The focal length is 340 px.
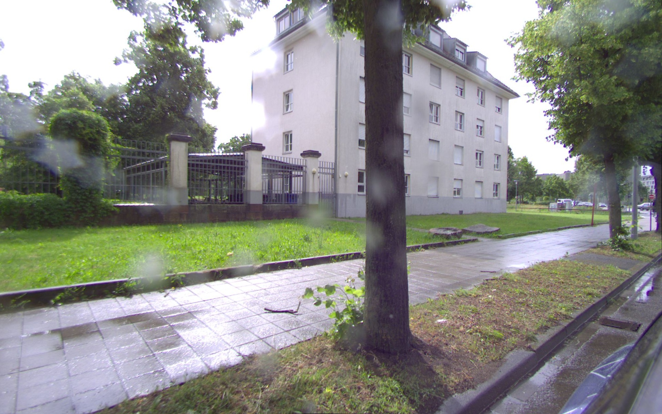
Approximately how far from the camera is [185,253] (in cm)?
729

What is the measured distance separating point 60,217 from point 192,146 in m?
18.6

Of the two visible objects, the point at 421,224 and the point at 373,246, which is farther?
the point at 421,224

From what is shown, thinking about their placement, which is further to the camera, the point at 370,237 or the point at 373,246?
the point at 370,237

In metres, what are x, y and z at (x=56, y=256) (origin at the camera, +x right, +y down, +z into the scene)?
(-5.20, 1.00, 6.59)

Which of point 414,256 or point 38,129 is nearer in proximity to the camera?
point 414,256

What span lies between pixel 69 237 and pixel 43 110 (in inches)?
877

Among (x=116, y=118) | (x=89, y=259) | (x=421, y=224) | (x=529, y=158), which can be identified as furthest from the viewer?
(x=529, y=158)

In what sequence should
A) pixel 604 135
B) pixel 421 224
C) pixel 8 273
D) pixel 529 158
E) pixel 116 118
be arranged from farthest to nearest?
1. pixel 529 158
2. pixel 116 118
3. pixel 421 224
4. pixel 604 135
5. pixel 8 273

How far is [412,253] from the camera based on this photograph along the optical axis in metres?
8.64

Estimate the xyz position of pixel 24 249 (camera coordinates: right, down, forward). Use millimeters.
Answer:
(-6341, 935, 7189)

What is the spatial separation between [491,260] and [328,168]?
43.9ft

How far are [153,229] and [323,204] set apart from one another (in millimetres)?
10284

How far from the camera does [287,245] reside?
26.9 feet

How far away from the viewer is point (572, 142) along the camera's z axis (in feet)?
32.8

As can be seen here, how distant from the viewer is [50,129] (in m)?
11.3

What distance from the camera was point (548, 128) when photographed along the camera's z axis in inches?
422

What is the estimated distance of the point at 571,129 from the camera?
9.61 m

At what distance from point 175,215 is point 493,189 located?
2896 cm

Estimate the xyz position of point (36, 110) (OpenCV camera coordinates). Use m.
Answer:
(-21.02, -6.43, 24.76)

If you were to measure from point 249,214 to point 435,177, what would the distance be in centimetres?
1610

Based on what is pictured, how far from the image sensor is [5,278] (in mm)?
5064

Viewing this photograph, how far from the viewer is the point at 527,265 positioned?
281 inches
